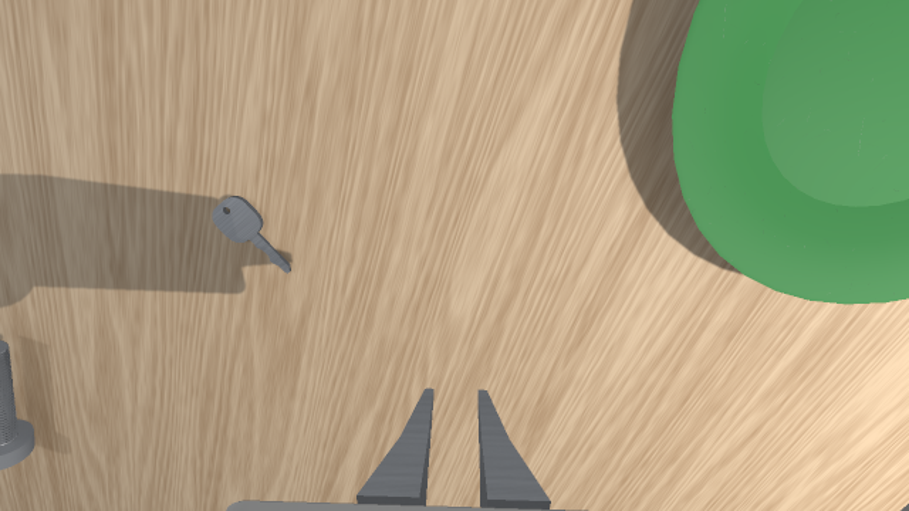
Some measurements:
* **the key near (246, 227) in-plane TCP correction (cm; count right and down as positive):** -11.5, -2.7
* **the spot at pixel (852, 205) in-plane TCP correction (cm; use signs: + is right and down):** 19.4, -4.4
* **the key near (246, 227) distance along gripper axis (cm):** 9.2
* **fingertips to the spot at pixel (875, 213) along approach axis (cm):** 8.3
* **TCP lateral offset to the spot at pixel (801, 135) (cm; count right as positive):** 15.8
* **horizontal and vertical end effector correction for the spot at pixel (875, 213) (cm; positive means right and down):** 20.5, -4.0
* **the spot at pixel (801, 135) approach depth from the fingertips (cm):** 8.6
